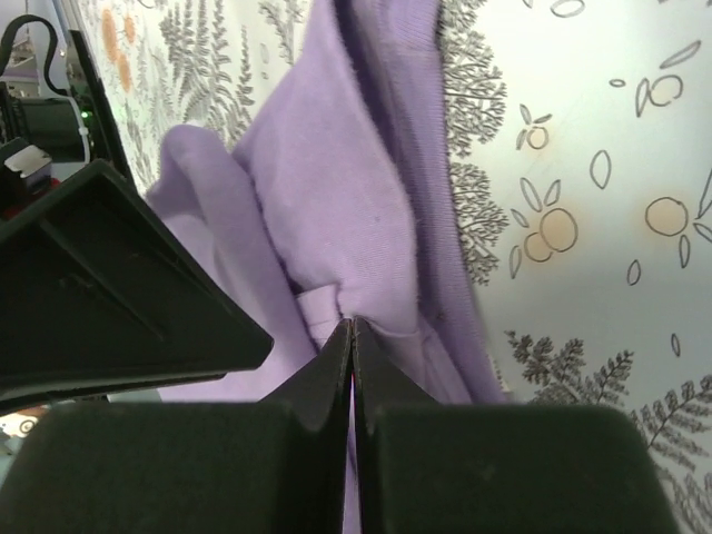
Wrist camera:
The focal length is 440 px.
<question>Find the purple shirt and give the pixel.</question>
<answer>column 334, row 189</answer>
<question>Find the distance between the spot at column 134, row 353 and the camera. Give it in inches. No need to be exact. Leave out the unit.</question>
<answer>5</answer>
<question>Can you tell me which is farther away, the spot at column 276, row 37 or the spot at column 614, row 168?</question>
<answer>spot at column 276, row 37</answer>
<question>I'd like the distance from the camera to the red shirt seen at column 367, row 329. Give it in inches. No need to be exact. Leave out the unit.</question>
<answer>no red shirt visible</answer>
